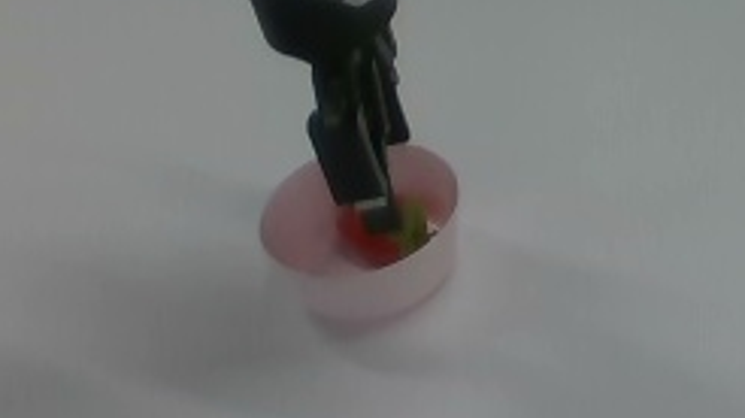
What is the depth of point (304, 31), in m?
0.950
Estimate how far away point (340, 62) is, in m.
0.961
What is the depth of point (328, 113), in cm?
94.9
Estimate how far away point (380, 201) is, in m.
1.000
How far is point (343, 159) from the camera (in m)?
0.958
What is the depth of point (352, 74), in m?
0.968
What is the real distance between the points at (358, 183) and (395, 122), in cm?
10.7
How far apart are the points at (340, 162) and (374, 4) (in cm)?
8.4
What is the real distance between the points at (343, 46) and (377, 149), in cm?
6.7
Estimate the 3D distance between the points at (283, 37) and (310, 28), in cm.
1.8
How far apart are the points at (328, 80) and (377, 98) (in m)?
0.032
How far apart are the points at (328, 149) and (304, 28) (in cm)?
6.4
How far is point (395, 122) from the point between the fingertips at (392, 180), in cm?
3.8
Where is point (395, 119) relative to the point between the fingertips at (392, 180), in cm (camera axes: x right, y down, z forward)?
0.0, -3.3, 2.1
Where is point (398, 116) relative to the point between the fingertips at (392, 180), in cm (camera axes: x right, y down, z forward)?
0.1, -3.5, 2.0
